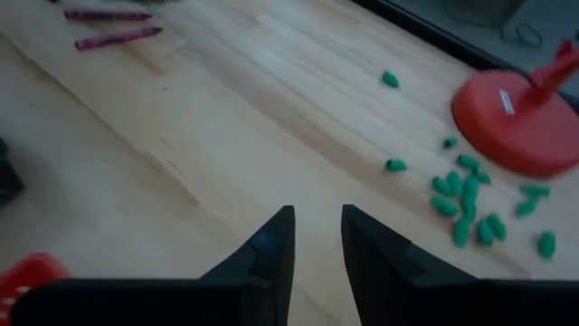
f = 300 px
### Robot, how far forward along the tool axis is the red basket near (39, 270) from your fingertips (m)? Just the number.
0.028

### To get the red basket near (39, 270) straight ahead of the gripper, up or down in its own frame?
down

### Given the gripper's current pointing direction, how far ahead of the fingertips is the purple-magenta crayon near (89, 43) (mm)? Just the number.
248

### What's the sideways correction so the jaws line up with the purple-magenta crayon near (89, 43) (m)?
left 0.234

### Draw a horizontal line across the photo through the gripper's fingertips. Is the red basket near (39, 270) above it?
no

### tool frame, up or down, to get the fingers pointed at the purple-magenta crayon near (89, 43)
up

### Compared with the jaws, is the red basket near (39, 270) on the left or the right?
left

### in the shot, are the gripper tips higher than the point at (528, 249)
yes

